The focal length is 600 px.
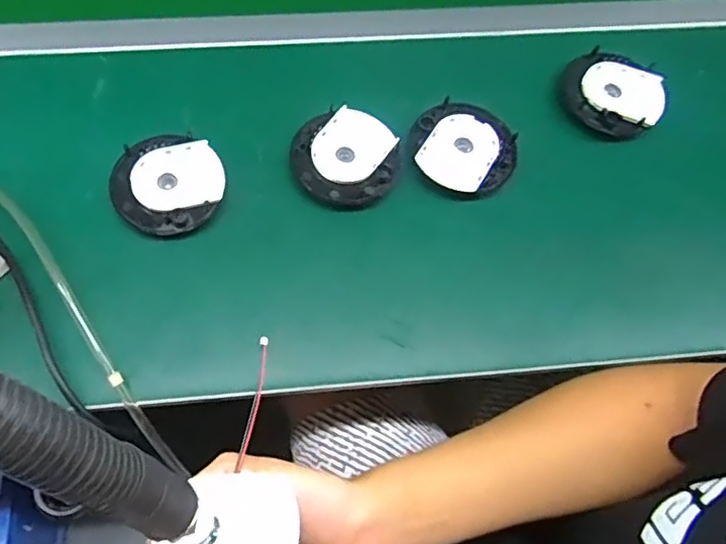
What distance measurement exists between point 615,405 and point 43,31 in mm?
589

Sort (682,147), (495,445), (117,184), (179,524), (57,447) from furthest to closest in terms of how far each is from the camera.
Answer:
(682,147) → (117,184) → (495,445) → (179,524) → (57,447)

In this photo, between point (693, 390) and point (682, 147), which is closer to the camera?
point (693, 390)

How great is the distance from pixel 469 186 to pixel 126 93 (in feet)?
1.09

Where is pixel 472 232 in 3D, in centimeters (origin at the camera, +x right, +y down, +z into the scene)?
(9.8, -3.6, 56.0)

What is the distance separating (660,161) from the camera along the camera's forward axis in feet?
1.96

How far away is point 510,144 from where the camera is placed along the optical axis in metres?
0.56

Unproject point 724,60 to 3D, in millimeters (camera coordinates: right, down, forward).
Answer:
(376, -223, 678)

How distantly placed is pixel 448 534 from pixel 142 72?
0.48 m

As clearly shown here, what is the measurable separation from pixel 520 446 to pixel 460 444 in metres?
0.04

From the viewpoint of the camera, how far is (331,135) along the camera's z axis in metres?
0.54

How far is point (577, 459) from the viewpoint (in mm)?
403

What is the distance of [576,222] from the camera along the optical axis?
577mm

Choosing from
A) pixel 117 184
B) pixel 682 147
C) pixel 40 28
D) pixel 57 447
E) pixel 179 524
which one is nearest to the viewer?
pixel 57 447

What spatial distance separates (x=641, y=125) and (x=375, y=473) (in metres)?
0.43

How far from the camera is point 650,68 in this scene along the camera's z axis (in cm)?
62.5

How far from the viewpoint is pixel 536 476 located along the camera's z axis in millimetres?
394

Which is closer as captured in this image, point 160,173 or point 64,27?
point 160,173

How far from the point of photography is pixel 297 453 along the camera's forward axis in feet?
2.04

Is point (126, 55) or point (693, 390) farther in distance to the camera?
point (126, 55)

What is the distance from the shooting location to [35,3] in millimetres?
718

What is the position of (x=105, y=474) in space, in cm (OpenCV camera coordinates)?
(-9.9, 7.8, 21.9)

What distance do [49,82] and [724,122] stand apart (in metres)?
0.65
